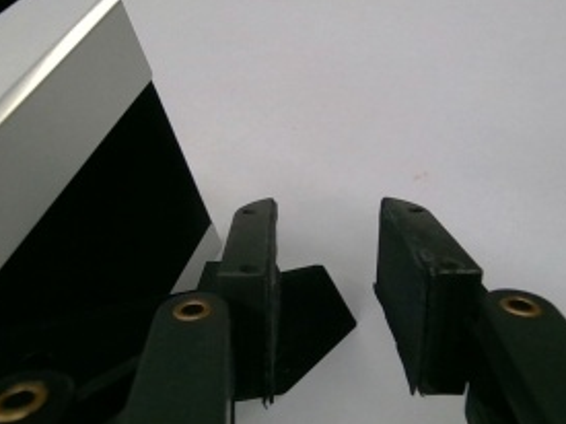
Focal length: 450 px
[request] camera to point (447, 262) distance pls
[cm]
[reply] About 7 centimeters.
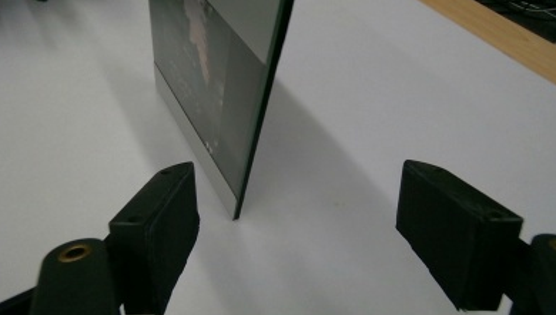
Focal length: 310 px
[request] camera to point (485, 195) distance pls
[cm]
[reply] About 8 centimeters.
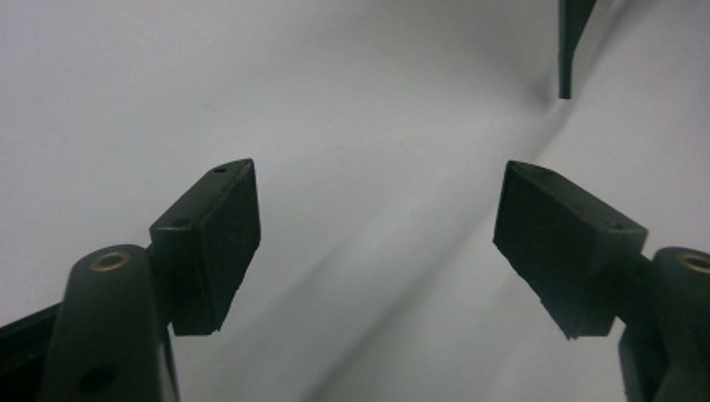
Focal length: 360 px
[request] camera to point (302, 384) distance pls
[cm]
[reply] About 11 centimeters.
